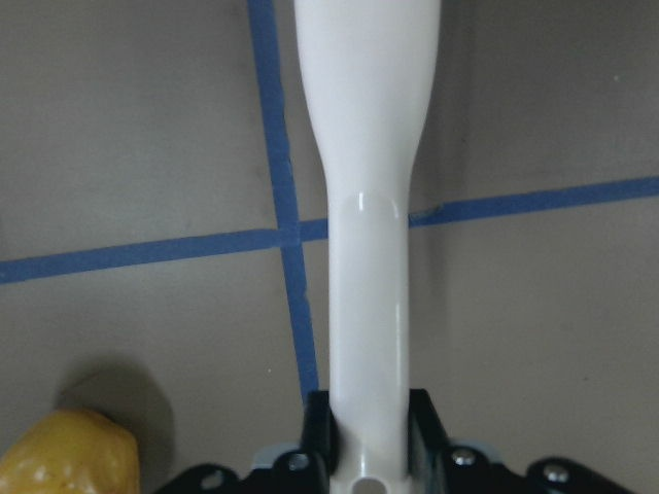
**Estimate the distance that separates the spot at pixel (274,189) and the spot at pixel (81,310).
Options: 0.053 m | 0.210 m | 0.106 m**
0.106 m

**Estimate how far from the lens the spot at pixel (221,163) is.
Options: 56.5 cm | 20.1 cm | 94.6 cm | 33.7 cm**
20.1 cm

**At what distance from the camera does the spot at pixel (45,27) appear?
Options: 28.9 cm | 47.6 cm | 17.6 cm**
17.6 cm

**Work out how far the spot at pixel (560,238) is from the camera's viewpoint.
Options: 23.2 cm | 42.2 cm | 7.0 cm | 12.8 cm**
23.2 cm

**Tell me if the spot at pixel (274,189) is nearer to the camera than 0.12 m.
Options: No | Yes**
No

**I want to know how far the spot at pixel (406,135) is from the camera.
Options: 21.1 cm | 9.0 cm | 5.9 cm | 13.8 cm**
13.8 cm

